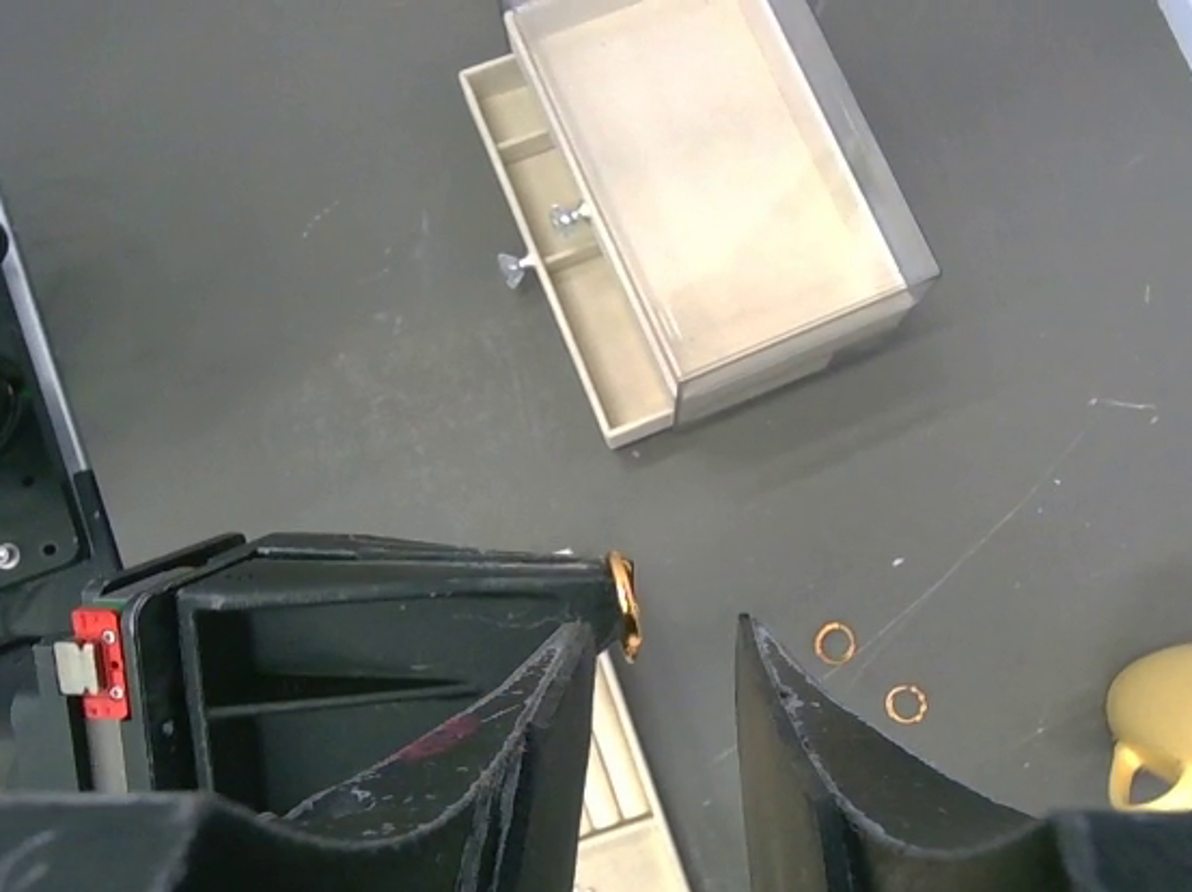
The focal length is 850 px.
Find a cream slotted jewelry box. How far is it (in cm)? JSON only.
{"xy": [721, 235], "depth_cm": 45.2}
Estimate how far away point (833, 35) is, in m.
0.520
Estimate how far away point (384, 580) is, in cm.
16.3
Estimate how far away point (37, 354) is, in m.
0.469
